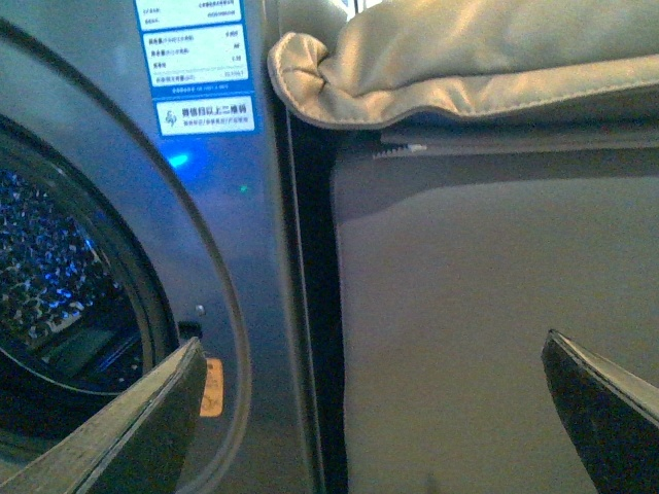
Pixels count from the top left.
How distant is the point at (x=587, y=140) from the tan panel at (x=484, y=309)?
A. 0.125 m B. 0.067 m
A
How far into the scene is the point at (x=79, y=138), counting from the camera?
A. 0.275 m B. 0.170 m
A
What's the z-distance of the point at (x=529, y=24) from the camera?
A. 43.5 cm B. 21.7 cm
B
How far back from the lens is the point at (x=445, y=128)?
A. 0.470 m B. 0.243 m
B
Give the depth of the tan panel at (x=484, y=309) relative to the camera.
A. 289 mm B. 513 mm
A
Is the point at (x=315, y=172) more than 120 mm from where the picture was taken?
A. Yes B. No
A
